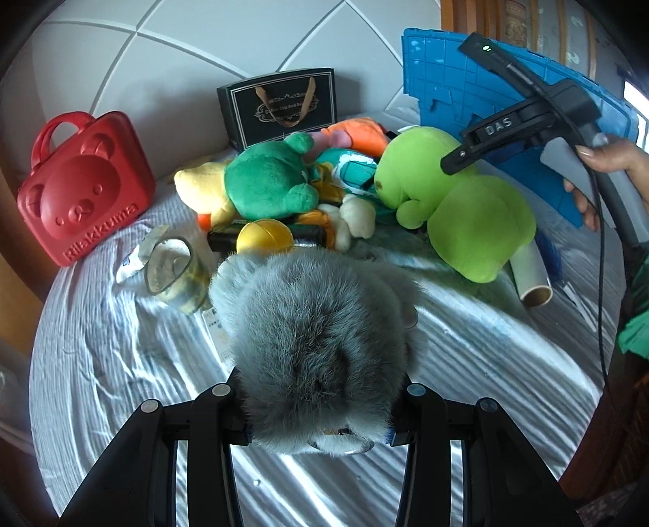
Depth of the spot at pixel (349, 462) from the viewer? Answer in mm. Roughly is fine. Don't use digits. one hundred fifty-six millimetres
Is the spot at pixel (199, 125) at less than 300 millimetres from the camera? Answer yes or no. no
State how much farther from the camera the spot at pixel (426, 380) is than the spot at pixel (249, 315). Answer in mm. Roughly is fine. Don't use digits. one hundred sixteen millimetres
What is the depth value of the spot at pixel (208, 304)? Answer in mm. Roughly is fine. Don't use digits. two hundred sixty-two millimetres
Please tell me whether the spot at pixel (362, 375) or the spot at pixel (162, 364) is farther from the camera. the spot at pixel (162, 364)
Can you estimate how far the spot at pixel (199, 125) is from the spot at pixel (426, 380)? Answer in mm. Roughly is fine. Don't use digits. seven hundred eighteen millimetres
